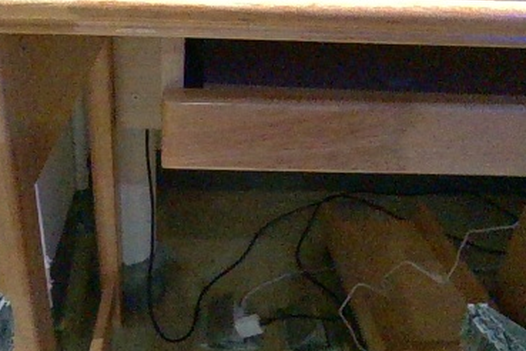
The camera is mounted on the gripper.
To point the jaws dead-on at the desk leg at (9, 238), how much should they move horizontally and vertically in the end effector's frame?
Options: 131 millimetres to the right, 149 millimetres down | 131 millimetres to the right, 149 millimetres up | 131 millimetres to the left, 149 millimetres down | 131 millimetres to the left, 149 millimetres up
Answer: 131 millimetres to the left, 149 millimetres down
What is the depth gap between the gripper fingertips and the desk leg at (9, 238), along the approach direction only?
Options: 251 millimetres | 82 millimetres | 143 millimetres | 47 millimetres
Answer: 251 millimetres
